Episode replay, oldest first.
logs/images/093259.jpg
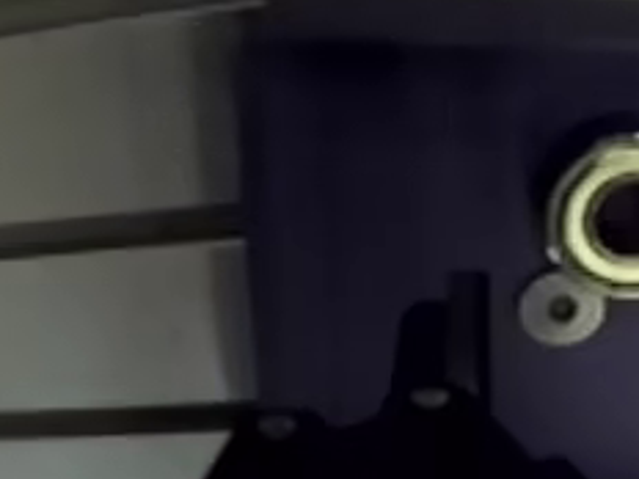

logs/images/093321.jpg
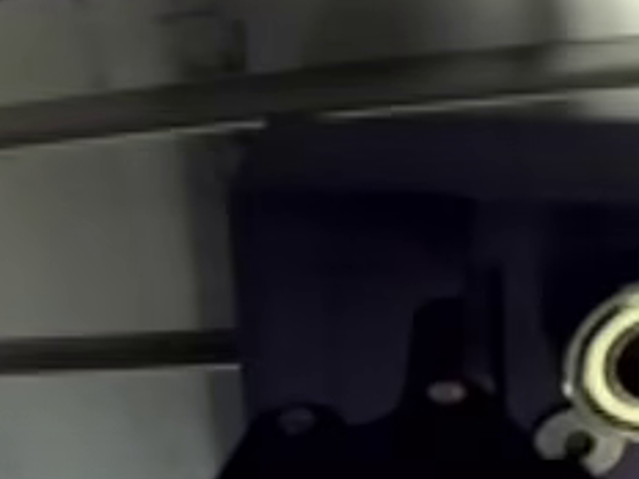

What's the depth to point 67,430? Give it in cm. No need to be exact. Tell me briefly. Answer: Approximately 22 centimetres.
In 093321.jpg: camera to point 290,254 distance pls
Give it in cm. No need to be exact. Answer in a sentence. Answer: I'd say 17 centimetres.
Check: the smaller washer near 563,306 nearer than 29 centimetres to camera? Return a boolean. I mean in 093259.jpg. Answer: True
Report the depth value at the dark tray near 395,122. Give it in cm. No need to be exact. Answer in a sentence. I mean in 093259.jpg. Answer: It's roughly 20 centimetres from the lens.
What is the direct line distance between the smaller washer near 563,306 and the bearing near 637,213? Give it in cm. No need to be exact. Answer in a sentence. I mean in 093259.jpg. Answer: My estimate is 3 centimetres.
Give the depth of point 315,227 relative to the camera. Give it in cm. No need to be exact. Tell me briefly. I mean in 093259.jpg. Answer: About 21 centimetres.
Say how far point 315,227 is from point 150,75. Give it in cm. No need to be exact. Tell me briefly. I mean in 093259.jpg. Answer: Best guess: 4 centimetres.
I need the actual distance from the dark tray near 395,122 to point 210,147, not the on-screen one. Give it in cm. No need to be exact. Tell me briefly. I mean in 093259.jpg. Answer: Close to 4 centimetres.
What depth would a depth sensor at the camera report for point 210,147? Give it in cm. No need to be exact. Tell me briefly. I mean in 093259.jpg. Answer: Estimated at 21 centimetres.
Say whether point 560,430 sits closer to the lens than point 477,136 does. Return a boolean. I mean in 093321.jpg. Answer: False
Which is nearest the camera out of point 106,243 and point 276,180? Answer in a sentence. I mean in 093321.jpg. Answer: Point 276,180 is nearer the lens.
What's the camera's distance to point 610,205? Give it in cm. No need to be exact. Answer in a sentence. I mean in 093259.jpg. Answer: It's about 20 centimetres away.
